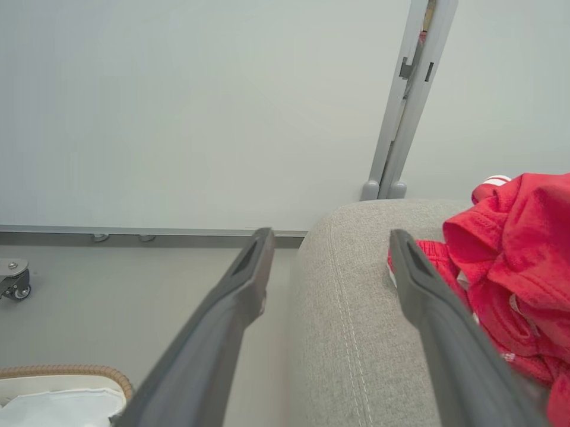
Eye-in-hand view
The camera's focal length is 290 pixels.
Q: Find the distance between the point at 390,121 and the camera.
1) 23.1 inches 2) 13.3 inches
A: 1
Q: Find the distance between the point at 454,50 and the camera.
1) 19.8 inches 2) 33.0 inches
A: 1
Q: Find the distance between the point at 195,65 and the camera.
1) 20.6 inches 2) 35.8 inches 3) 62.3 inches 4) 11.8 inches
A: 1
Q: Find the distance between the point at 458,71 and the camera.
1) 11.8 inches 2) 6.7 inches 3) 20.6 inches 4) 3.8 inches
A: 3
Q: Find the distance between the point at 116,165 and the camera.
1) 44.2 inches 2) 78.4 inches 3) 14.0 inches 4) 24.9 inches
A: 4
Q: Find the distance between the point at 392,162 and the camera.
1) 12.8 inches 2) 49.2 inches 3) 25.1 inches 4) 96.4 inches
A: 3
